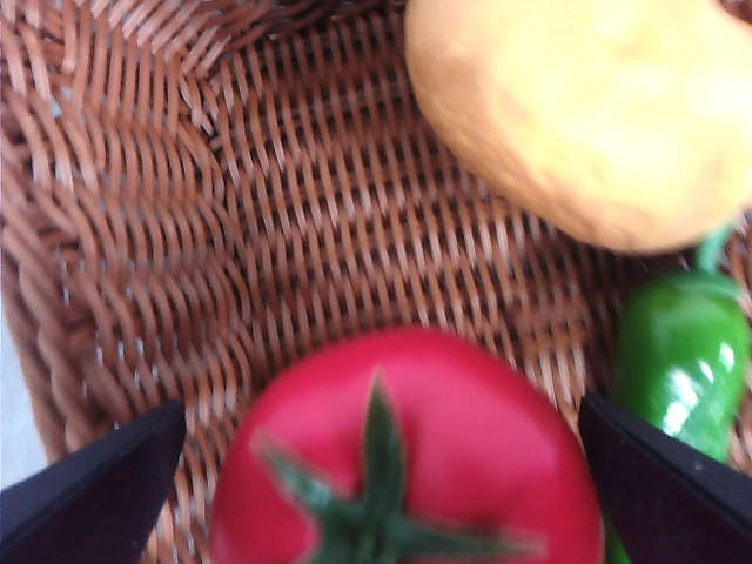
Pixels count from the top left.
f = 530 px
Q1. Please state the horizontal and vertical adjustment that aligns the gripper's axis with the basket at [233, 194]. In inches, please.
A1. You'd move 2.0 in left and 1.5 in up.

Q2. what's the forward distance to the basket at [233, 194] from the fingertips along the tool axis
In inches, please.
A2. Something like 2.6 in.

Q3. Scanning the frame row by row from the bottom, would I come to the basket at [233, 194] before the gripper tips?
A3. No.

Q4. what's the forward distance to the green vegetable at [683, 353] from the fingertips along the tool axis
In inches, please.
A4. Something like 0.7 in.

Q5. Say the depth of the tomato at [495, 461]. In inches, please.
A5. Maybe 3.9 in.

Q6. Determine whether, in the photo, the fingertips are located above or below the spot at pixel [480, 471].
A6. The fingertips appear above the spot at pixel [480, 471] in the photo.

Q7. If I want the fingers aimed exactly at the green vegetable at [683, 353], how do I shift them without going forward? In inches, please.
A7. Translate 3.0 in right and 0.2 in up.

